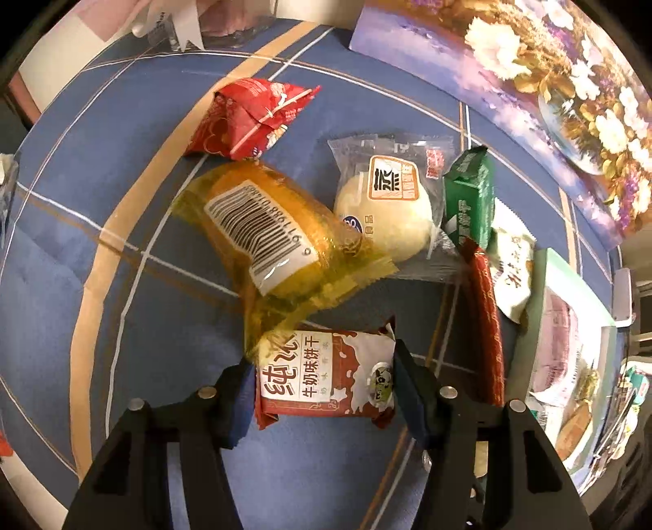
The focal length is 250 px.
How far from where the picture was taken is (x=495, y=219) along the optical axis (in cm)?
16.4

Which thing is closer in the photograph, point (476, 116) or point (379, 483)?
point (379, 483)

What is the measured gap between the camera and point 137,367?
0.114 m

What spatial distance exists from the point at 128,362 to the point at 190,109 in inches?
7.86

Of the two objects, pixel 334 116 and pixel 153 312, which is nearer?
pixel 153 312

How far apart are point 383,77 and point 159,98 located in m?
0.228

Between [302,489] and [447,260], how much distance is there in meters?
0.165

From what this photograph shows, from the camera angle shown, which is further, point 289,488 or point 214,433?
point 289,488

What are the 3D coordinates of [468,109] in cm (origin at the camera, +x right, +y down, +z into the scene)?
(17.3, -20.3, 21.5)

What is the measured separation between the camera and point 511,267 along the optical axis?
0.496ft

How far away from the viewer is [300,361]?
0.103 metres

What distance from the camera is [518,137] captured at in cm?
21.5

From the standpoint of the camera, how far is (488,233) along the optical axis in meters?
0.149

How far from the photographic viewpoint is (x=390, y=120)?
7.18 inches

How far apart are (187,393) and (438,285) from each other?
0.566ft

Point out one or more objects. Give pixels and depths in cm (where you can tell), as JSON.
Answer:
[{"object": "brown-and-white milk biscuit packet", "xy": [326, 376], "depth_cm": 10.2}, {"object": "green packet", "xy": [468, 195], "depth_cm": 11.4}, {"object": "small red packet", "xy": [244, 118], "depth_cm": 10.9}, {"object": "yellow-wrapped cake", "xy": [277, 232]}]

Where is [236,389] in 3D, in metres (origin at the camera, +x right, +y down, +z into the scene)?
(-0.031, 0.039, 0.079)

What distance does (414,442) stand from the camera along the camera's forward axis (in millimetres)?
135
